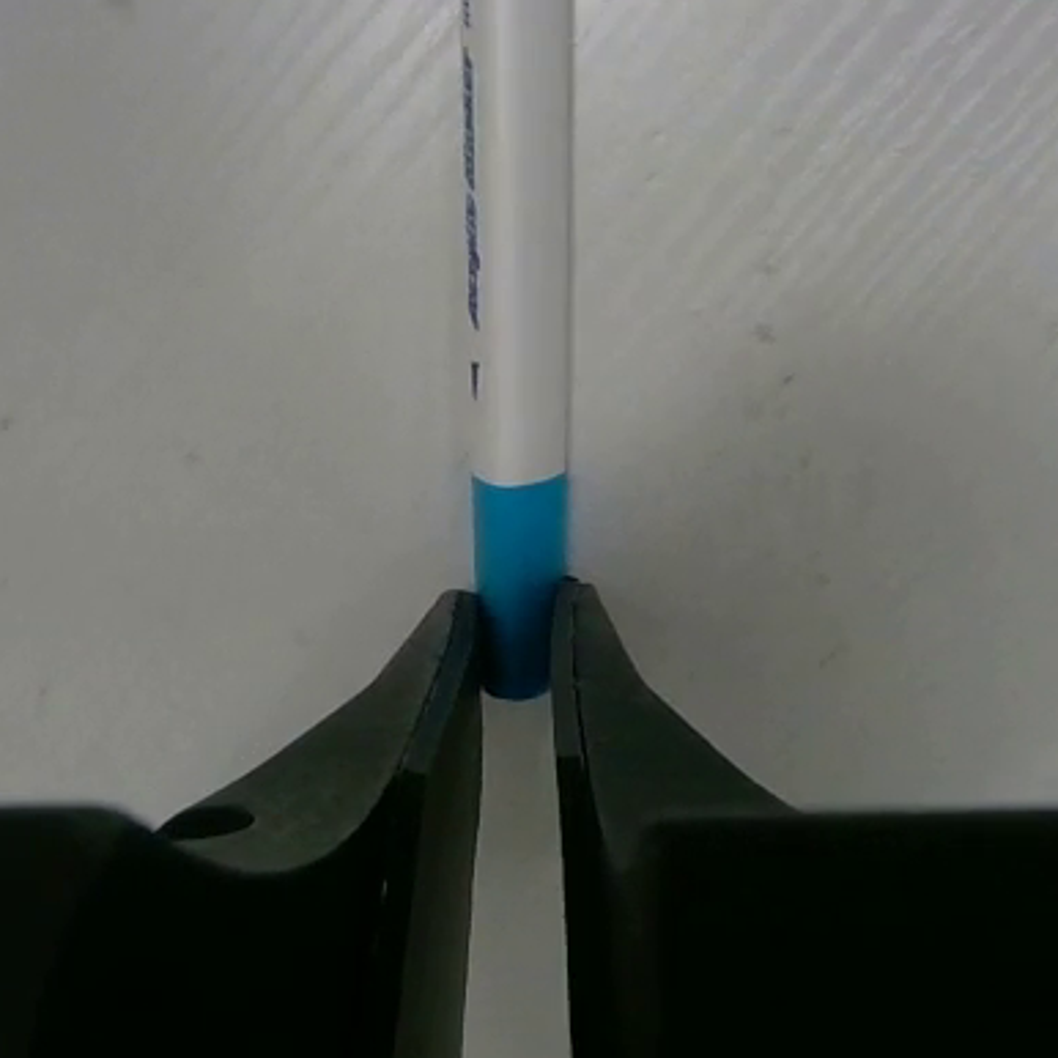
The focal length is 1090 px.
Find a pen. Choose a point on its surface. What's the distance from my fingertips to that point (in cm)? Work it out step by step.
Where the fingertips would meet: pixel (523, 611), depth ≈ 14.9 cm
Pen: pixel (513, 163), depth ≈ 13.8 cm
Forward = object depth - fingertip depth = 13.8 - 14.9 = -1.1 cm
Right of the fingertips ≈ -0.1 cm
Down from the fingertips ≈ -5.8 cm
Distance = √(forward² + right² + down²) = √((-1.1)² + (-0.1)² + (-5.8)²) = 5.9 cm
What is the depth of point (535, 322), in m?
0.142
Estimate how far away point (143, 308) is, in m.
0.148
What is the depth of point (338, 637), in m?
0.158
